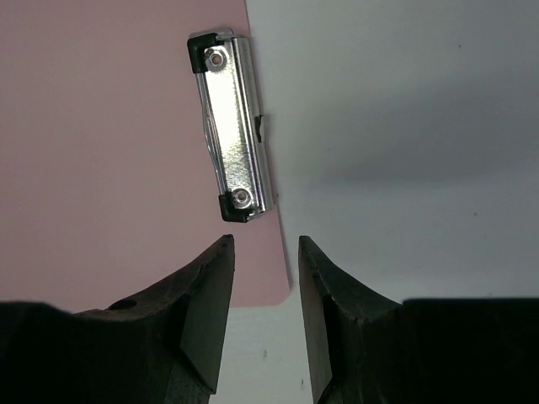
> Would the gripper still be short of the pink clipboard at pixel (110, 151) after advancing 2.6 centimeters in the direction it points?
yes
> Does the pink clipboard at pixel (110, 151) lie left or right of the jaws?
Left for the pink clipboard at pixel (110, 151).
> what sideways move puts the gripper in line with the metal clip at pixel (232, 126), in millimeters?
About 18 millimeters to the left.
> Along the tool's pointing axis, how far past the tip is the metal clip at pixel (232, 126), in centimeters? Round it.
The metal clip at pixel (232, 126) is 5 centimeters ahead.
